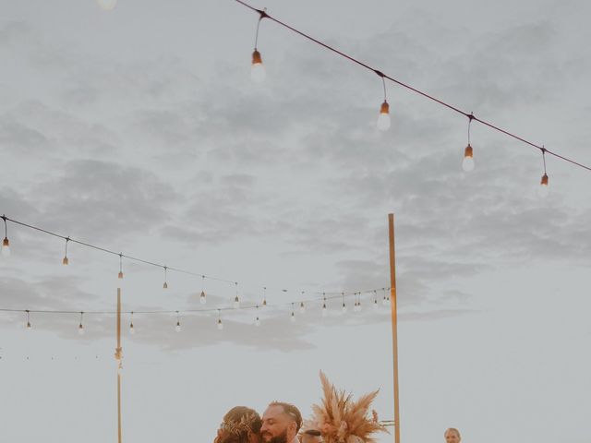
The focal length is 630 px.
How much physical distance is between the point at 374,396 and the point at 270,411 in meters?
1.41

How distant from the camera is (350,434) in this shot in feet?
18.2

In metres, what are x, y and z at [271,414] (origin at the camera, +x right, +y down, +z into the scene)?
(-0.17, 1.38, 4.51)

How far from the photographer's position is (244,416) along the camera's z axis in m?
4.38

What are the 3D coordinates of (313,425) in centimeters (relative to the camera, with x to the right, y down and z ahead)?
(16, 181, 561)

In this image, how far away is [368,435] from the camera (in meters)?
5.59

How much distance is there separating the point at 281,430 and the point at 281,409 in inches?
6.1

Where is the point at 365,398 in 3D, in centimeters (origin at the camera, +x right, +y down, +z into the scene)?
(62, 157, 559)

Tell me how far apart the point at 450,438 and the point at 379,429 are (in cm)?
493

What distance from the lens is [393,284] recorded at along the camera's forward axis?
9.84 meters

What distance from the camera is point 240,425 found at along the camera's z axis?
14.1 ft

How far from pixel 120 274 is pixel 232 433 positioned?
33.3ft

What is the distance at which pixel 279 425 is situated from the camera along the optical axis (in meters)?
4.46

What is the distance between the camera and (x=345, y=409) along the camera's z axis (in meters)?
5.58

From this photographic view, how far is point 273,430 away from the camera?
14.6 feet

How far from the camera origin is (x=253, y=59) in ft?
17.6

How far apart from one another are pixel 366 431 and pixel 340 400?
14.0 inches
